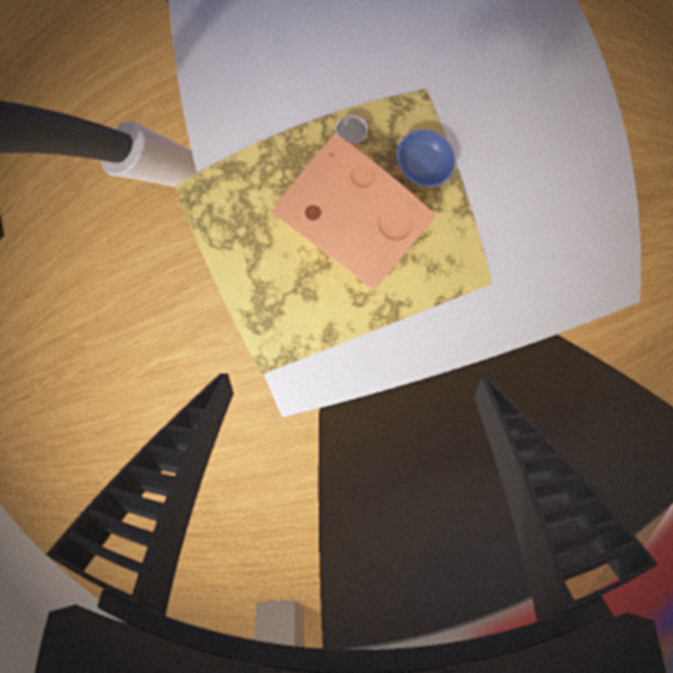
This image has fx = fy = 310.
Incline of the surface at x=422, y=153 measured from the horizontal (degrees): 2
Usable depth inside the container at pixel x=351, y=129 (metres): 0.016
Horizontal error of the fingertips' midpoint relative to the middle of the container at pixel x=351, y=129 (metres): 0.200
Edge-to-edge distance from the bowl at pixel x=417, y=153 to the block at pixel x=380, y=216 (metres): 0.019
